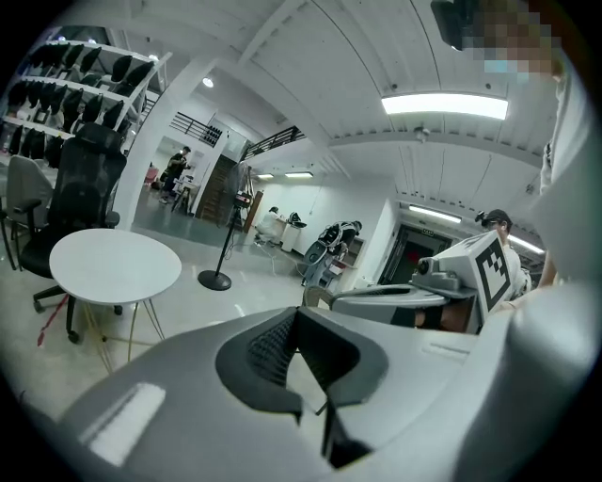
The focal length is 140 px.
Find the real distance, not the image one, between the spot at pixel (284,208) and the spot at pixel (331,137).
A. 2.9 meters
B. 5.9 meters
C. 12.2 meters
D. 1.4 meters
A
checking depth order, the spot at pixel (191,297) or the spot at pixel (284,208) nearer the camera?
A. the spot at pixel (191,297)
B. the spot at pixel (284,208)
A
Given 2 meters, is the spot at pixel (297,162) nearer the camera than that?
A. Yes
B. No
B
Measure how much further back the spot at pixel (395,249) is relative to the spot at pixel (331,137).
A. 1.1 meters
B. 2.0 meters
B
